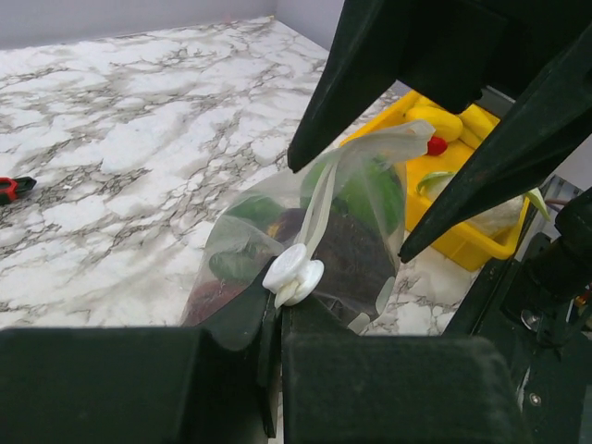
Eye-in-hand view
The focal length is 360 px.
Q1. How much distance separates the camera from the white slider near column 294, row 272? Measure in inches. A rough figure will do. Say it as you would aloud.
A1. Four inches

Q2. How much distance separates the camera from pixel column 130, row 26? Measure in inches. A rough figure will do. Say it as you would aloud.
A2. Twenty-six inches

Q3. How much distance separates the camera from pixel column 104, row 88? Measure in inches. A rough figure will do. Say it as you would aloud.
A3. Twenty-one inches

Q4. How much distance separates the camera from pixel column 21, row 237? Measure in inches. A rough figure will do. Say it as you would aloud.
A4. Thirteen inches

Q5. How much distance separates the camera from pixel column 81, row 96? Measure in inches. A rough figure will do. Say it as you would aloud.
A5. Twenty inches

Q6. How much distance separates the camera from pixel column 191, row 254? Measure in inches. A rough figure will do. Say it as you would aloud.
A6. Fifteen inches

Q7. How much further away from here is pixel column 33, row 261 than pixel column 343, row 286? Measure in inches. A rough figure will do. Say it as you would aloud.
A7. Six inches

Q8. Report the point-to-point distance between pixel column 191, row 254 and pixel column 21, row 237. Measure in inches. A rough figure will do. Say it as you would aloud.
A8. Six inches

